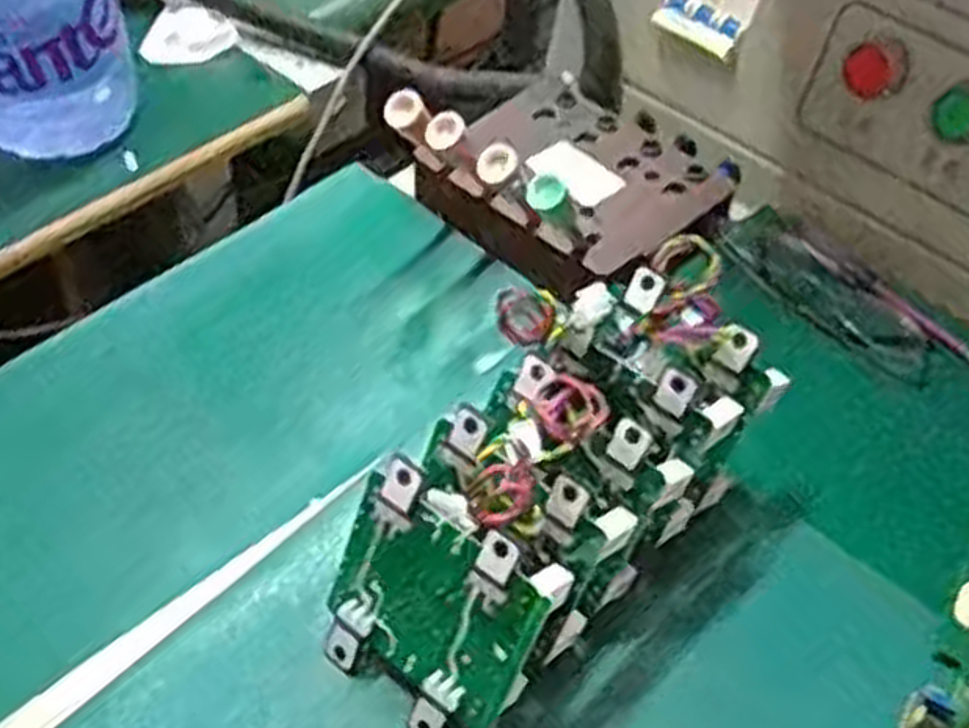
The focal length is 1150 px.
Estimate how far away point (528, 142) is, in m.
0.614
